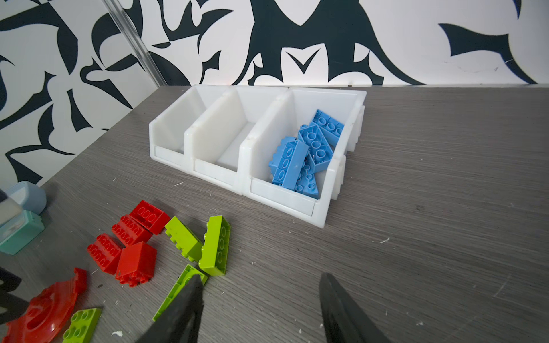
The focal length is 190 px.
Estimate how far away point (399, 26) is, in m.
0.36
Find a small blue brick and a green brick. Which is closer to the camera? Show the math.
Small blue brick: pixel (273, 163), depth ≈ 29.2 cm
Green brick: pixel (212, 263), depth ≈ 22.5 cm
Compare the depths: 22.5 < 29.2
Answer: green brick
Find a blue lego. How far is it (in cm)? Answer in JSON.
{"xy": [330, 126], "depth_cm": 31.1}
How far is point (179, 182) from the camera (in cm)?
37.5
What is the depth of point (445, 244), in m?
0.20
